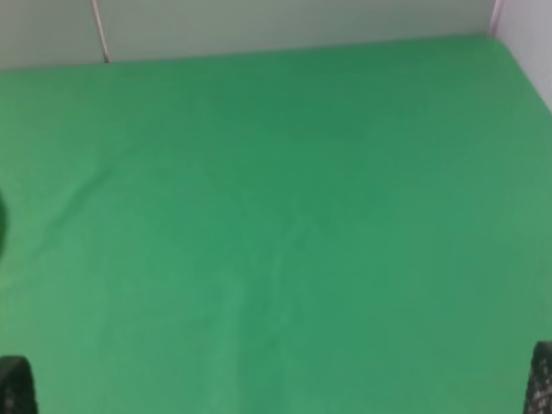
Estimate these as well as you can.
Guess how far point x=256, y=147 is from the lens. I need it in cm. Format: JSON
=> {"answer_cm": 57.2}
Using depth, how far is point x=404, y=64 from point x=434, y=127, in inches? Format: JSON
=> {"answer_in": 4.2}
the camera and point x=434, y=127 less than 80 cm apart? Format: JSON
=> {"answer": true}
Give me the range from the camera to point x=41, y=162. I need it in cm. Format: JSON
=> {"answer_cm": 55.7}
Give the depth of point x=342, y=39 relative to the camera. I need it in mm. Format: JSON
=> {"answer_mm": 694}
